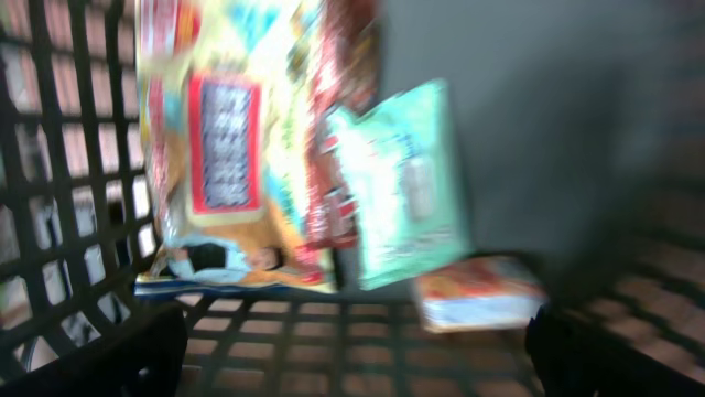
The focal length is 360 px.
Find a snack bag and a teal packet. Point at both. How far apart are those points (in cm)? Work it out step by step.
Snack bag: pixel (226, 78), depth ≈ 22.8 cm
Teal packet: pixel (392, 153), depth ≈ 23.9 cm
Offset in the image plane ≈ 11.7 cm
Depth offset = 23.9 − 22.8 = 1.1 cm
Straight-line distance = √(offset in the image plane² + depth offset²) = √(11.7² + 1.1²) = 11.8 cm
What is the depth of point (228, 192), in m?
0.236
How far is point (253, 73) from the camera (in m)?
0.228
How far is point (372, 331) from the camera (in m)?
0.246
